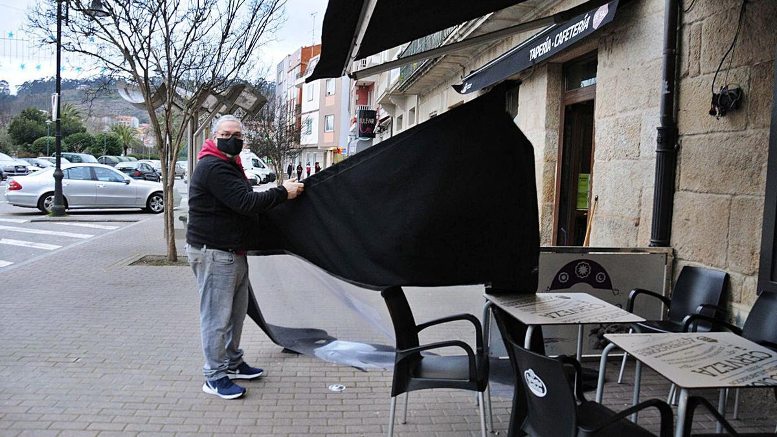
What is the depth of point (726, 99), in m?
5.238
